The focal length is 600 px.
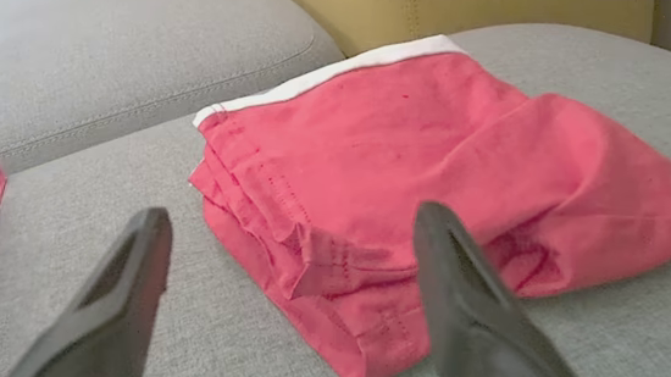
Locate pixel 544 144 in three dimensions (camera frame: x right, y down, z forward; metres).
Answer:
(0.082, -0.017, 0.244)

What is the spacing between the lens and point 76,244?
0.958ft

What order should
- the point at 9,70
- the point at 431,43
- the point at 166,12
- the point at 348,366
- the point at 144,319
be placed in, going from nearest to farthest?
1. the point at 144,319
2. the point at 348,366
3. the point at 431,43
4. the point at 9,70
5. the point at 166,12

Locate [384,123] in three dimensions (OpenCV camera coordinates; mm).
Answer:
(22, -29, 271)

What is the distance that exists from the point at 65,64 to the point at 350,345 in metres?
0.549

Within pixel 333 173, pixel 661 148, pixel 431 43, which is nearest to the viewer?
pixel 333 173

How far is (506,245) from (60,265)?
7.95 inches

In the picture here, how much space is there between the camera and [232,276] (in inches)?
9.98

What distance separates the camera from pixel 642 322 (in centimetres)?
20.9

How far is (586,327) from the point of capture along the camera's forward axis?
21.0 cm

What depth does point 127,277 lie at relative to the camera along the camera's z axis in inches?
3.46

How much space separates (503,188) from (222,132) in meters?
0.136

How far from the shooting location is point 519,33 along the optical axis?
0.468 m

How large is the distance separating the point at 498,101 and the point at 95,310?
0.816 feet

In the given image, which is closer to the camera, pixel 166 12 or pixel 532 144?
pixel 532 144

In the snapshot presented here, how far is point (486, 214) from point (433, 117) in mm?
85

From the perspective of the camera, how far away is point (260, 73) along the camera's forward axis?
59.2 cm

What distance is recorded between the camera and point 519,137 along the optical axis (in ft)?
0.806

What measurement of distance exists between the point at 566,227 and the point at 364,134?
0.092 meters

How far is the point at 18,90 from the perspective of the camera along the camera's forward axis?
23.50 inches

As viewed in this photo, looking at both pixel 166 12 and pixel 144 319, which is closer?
pixel 144 319

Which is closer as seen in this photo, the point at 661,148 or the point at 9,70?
the point at 661,148

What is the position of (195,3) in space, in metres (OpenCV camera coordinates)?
(-0.175, -0.233, 0.736)
